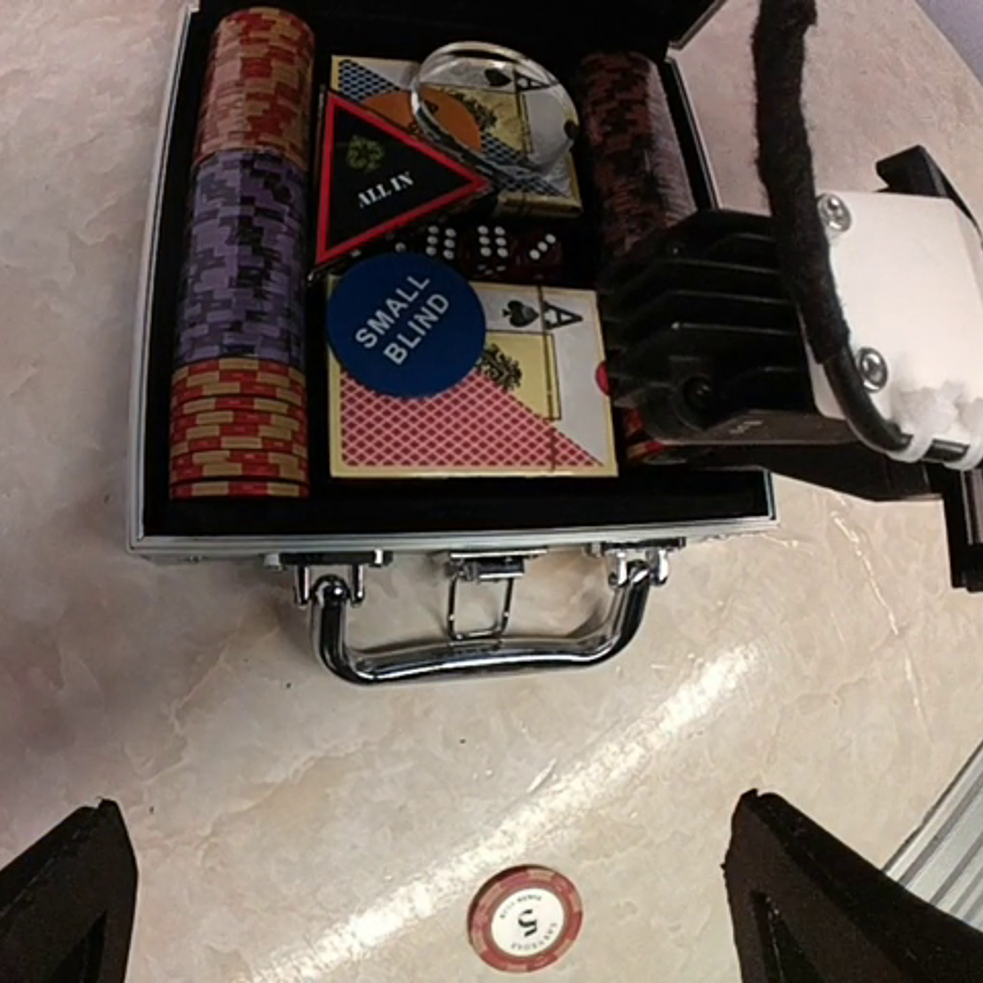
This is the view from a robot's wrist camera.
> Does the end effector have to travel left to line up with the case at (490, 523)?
no
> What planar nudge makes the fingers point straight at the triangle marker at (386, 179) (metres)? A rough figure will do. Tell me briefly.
About 0.01 meters left and 0.08 meters up.
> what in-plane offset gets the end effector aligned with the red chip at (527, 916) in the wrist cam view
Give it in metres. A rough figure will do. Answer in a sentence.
0.04 meters right and 0.13 meters down should do it.
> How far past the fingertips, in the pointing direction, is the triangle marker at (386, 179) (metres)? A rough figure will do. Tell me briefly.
The triangle marker at (386, 179): 0.17 meters.
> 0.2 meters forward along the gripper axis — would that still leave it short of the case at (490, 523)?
no
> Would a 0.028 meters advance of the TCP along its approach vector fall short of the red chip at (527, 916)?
yes
